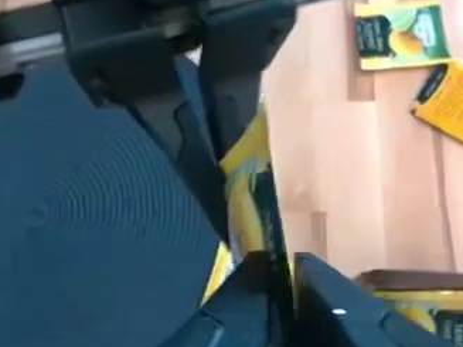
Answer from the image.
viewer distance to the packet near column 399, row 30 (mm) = 400
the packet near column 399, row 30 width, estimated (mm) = 74
